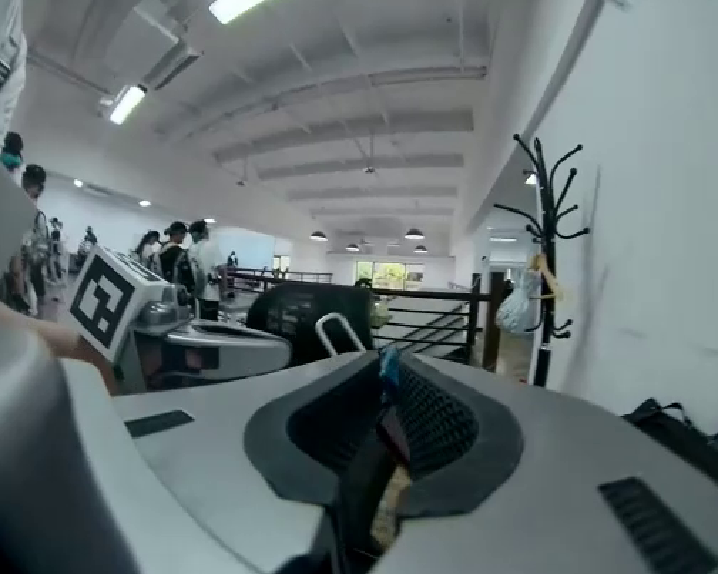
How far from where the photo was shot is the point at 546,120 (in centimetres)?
72.5

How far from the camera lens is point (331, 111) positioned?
2.935 meters

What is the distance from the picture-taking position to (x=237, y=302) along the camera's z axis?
2.413 meters

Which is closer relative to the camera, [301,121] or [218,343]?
[218,343]

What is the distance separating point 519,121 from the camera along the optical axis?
99.3 cm

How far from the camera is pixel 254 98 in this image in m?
2.325

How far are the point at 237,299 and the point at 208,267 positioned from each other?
2.081ft

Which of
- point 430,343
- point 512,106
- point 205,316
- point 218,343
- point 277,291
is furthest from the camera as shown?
point 430,343

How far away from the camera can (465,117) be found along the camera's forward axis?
256.7 cm

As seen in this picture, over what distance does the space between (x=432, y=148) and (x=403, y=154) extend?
2.260 ft

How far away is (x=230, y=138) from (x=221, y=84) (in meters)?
1.870

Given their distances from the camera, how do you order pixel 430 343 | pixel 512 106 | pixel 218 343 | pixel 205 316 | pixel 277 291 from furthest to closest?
1. pixel 430 343
2. pixel 205 316
3. pixel 512 106
4. pixel 277 291
5. pixel 218 343

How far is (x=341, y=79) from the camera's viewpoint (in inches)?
75.21

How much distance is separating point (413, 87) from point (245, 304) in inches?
140.09

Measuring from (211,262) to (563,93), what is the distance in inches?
115.56

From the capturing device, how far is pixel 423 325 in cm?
272.0

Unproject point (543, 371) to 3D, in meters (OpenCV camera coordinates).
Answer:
(0.585, 0.303, 0.559)

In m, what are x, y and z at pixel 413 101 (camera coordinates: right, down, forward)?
(0.758, -2.737, 2.451)

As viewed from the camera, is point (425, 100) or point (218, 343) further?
point (425, 100)

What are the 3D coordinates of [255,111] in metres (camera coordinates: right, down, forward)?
(-1.685, -2.578, 2.561)

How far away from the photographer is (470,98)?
2.123 metres

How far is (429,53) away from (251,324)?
2.795 m

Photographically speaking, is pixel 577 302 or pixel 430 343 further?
pixel 430 343
